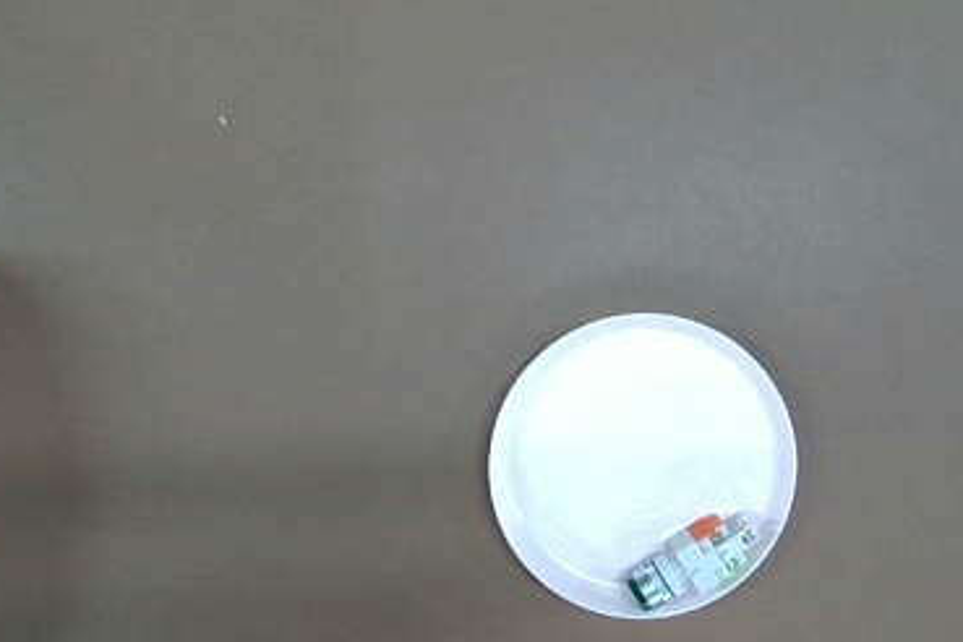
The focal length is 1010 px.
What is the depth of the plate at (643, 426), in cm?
60.6
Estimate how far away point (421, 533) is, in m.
0.623
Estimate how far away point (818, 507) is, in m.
0.624
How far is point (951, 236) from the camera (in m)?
0.606
